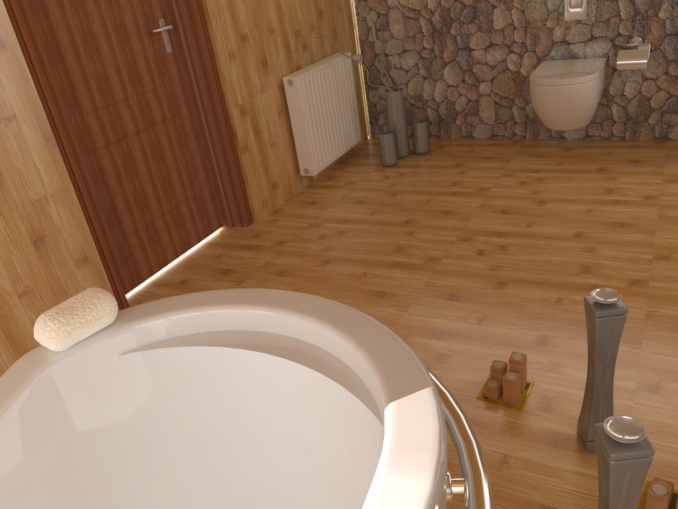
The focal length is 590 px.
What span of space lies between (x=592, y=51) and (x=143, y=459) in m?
3.36

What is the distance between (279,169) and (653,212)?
6.56 feet

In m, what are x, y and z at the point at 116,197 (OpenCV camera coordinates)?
(-1.01, -0.26, 2.67)

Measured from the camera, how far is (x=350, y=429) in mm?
1120

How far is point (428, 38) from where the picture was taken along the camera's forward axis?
3897 millimetres

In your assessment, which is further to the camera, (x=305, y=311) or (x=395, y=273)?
(x=395, y=273)

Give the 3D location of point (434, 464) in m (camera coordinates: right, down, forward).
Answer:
(0.12, 0.27, 0.77)

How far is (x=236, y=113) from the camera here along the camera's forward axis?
10.2 ft

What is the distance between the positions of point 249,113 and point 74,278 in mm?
1343

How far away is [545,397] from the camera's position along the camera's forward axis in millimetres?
1803

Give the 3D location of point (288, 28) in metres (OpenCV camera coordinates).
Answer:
(-0.30, -1.32, 3.42)

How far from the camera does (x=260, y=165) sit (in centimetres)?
333

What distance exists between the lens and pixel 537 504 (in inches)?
58.3

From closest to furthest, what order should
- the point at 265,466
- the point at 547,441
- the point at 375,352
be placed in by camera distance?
1. the point at 375,352
2. the point at 265,466
3. the point at 547,441

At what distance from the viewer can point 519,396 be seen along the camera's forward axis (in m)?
1.80

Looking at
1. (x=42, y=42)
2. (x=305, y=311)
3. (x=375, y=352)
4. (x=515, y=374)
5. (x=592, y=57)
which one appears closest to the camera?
(x=375, y=352)

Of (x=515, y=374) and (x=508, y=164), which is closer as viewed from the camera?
(x=515, y=374)

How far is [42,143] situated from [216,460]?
57.2 inches

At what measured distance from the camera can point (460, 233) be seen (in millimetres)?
2860

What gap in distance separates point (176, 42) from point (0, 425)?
2.28 meters

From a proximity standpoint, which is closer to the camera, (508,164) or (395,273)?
(395,273)

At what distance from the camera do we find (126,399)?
124cm

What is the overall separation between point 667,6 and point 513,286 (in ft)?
6.63
